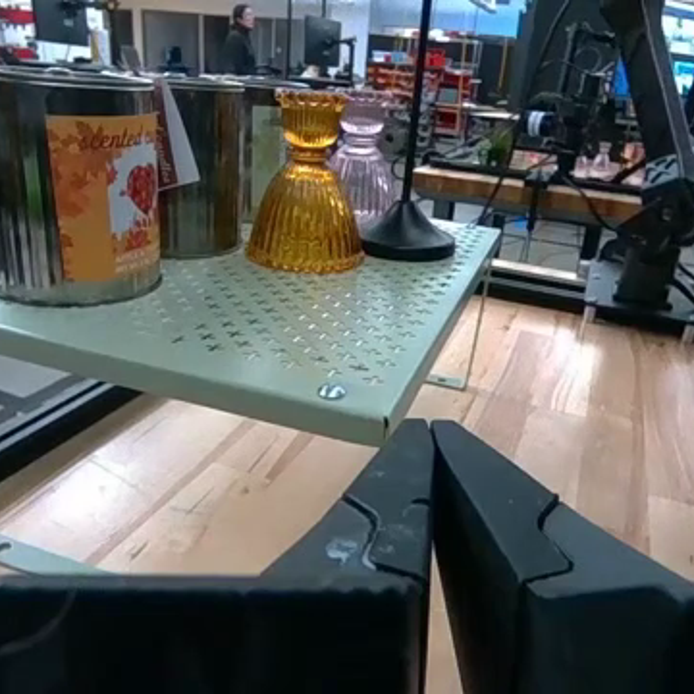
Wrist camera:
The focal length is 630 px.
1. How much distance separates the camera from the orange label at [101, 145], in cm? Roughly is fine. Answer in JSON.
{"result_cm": 25}
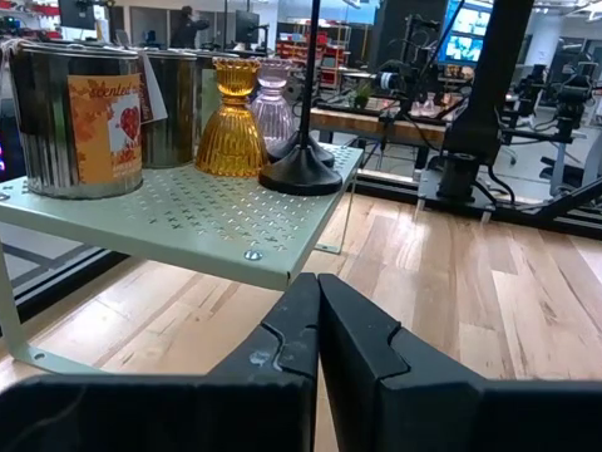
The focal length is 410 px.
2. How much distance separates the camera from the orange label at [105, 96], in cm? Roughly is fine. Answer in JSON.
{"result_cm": 25}
